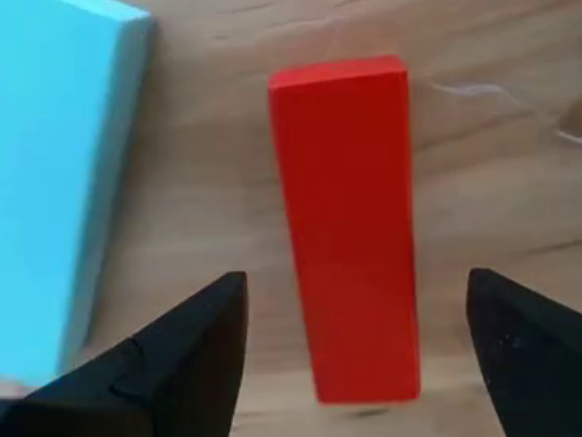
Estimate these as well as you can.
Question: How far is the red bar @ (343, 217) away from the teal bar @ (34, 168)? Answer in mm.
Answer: From the red bar @ (343, 217) to the teal bar @ (34, 168) it is 63 mm.

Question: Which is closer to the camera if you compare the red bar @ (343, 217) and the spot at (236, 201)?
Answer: Between the red bar @ (343, 217) and the spot at (236, 201), the lens is nearest to the red bar @ (343, 217).

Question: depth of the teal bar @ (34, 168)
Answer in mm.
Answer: The z-distance from the camera to the teal bar @ (34, 168) is 107 mm.

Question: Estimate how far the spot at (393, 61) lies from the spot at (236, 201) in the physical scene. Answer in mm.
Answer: The 3D distance between the spot at (236, 201) and the spot at (393, 61) comes to 53 mm.

